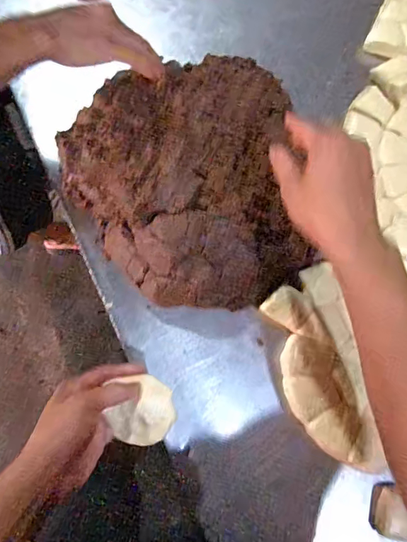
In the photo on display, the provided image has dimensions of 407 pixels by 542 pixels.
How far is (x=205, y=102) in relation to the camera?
1.731 feet

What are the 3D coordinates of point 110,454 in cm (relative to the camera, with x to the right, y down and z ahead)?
(-10.9, 21.4, 50.0)

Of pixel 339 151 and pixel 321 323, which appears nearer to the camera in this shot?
pixel 339 151

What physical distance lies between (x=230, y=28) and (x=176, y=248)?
1.375ft

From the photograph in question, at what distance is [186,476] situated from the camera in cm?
52.0

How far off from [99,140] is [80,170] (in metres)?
0.04

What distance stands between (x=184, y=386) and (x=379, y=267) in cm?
29.7

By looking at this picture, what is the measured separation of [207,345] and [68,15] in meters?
0.41

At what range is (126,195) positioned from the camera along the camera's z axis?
0.50m

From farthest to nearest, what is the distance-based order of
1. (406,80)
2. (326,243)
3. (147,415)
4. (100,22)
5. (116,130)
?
(406,80), (116,130), (100,22), (147,415), (326,243)

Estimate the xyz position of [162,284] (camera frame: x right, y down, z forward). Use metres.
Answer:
(-0.050, 0.016, 0.509)

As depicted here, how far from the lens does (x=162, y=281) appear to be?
508 millimetres

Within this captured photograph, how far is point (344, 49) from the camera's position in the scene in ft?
2.36

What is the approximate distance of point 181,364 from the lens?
55.2 cm

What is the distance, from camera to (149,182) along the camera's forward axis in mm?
492

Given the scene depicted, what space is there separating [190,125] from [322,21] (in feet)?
1.28

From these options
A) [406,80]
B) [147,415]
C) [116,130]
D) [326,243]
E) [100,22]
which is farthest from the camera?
[406,80]

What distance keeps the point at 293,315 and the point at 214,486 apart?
227 mm

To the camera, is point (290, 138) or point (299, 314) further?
point (299, 314)

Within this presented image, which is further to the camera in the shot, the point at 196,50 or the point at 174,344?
the point at 196,50

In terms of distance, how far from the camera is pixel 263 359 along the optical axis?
0.55 m

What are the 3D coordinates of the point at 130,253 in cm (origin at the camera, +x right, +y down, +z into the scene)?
(-9.1, -2.2, 52.9)

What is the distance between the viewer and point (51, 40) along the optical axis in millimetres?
446
